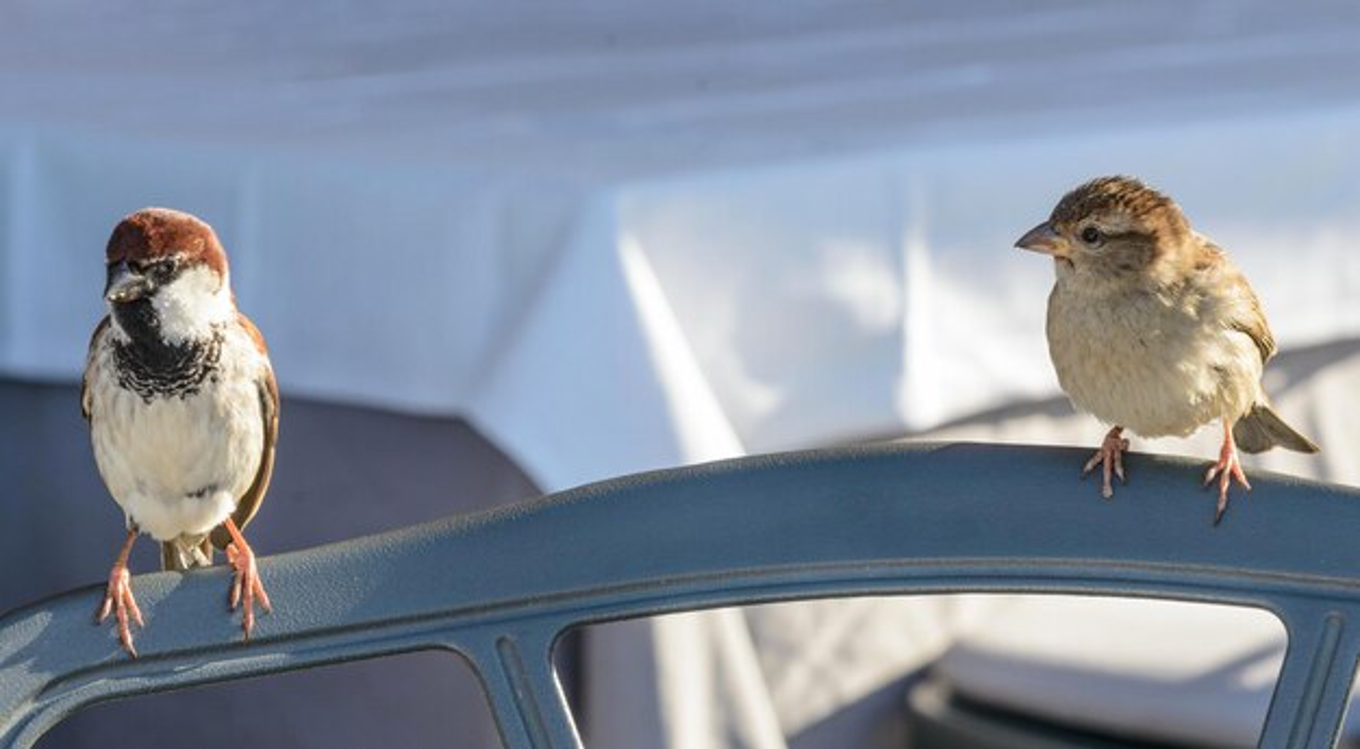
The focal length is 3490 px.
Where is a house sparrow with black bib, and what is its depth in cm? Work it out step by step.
Position in the image: (181, 404)
Endpoints: (164, 209), (246, 635)
Size in the image = sqrt((246 - 164)**2 + (635 - 209)**2) = 434 px
Physical size ~ 11.5 cm
Depth = focal length * physical size / size in the image = 3490 * 11.5 / 434 = 92.5 cm
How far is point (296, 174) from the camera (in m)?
1.259
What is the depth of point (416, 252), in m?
1.230
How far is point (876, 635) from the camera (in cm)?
125.6
